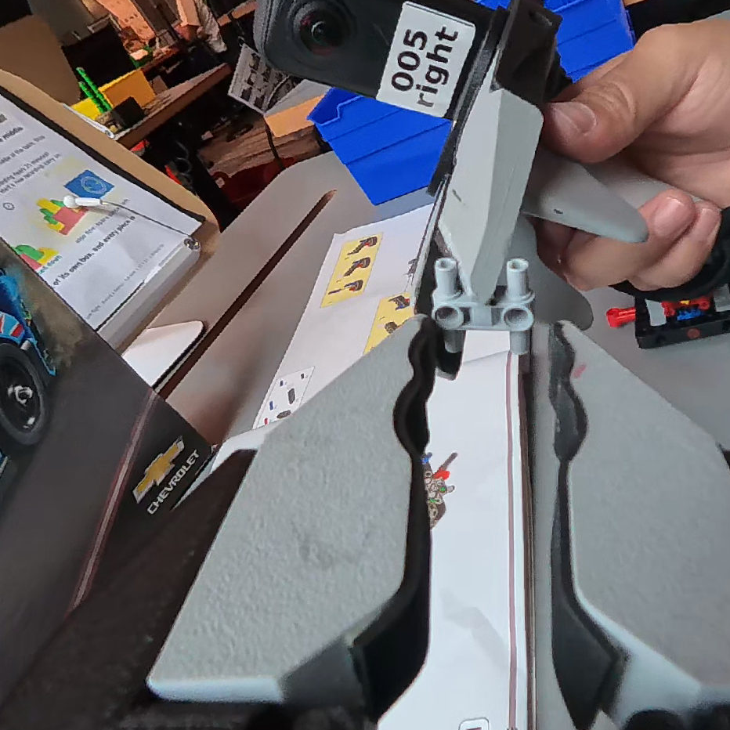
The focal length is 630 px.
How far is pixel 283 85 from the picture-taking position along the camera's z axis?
3501 millimetres

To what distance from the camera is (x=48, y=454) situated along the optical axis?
374 mm

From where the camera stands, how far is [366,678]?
0.230 feet

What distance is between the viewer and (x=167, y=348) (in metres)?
0.626

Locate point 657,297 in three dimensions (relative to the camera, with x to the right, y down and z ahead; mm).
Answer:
(128, -30, 255)

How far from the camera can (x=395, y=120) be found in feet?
1.913

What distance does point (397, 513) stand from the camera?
0.084 metres

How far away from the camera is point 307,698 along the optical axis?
0.215 feet

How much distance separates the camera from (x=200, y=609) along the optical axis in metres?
0.076

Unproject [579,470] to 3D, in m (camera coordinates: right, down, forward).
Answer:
(0.031, 0.015, 0.086)

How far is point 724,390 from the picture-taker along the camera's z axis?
0.835 ft

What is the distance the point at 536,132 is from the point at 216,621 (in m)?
0.139

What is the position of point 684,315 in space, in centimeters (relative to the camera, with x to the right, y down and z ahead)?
(15.8, -2.5, 28.7)
